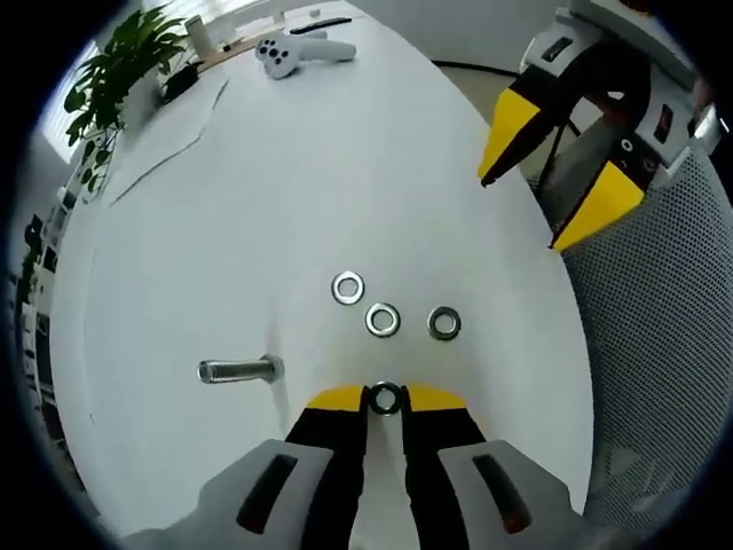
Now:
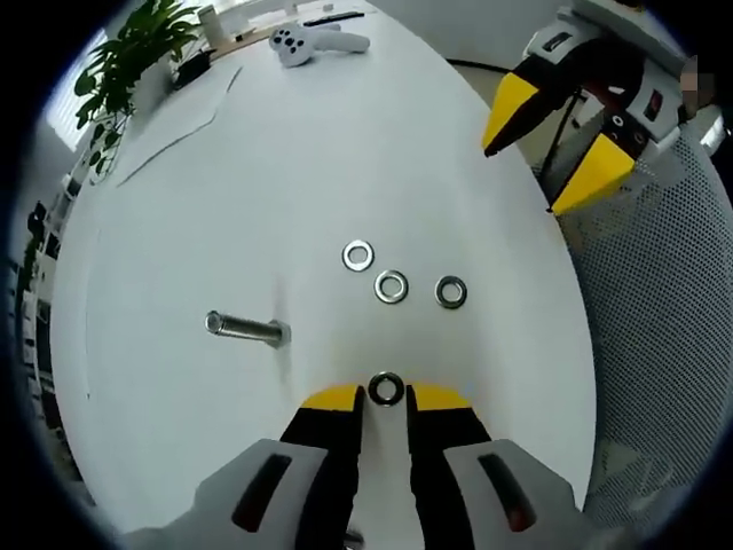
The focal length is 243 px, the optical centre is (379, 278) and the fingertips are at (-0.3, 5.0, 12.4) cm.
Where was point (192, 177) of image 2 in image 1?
[181, 199]
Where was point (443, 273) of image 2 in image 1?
[437, 304]
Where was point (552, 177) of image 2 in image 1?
[550, 191]
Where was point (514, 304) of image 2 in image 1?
[511, 330]
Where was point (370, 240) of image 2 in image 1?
[360, 271]
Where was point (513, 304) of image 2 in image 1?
[510, 330]
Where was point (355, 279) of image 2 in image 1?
[345, 311]
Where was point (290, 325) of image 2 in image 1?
[282, 359]
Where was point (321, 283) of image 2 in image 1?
[312, 312]
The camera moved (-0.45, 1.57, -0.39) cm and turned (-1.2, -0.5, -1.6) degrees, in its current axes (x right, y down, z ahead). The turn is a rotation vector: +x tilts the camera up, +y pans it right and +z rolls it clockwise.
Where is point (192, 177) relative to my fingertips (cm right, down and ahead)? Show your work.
Same point in image 1: (181, 199)
Lens distortion: too large to triangulate
Estimated depth ≈ 17.8 cm
Right of the camera ≈ -19.3 cm
Down from the camera ≈ -10.5 cm
From the fingertips = (right, down, depth) - fingertips = (-19.3, -10.5, 17.8) - (-0.3, 5.0, 12.4) = (-19.0, -15.5, 5.4) cm
Between the fingers? no
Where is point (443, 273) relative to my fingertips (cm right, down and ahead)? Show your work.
Same point in image 1: (437, 304)
Lens distortion: small
With the camera's turn undone = (437, 304) rotated by (1.2, 0.5, 1.6) degrees = (438, 301)
Shift in y = 301 - 273 = 28 px
Pixels from centre = 301 - 278 = 23 px
Depth = (focal length · move down - pixels from centre · move ahead) / shift = (243 · 1.57 - 23 · (-0.39)) / 28 = (381.51 - (-8.97)) / 28 = 390.48 / 28 = 13.9 cm
Right of the camera = (x - centre x) · depth / focal length = (443 - 379) · 13.9 / 243 = 3.7 cm
Down from the camera = (y - centre y) · depth / focal length = (273 - 278) · 13.9 / 243 = -0.3 cm
From the fingertips = (right, down, depth) - fingertips = (3.7, -0.3, 13.9) - (-0.3, 5.0, 12.4) = (4.0, -5.3, 1.5) cm
Between the fingers? no
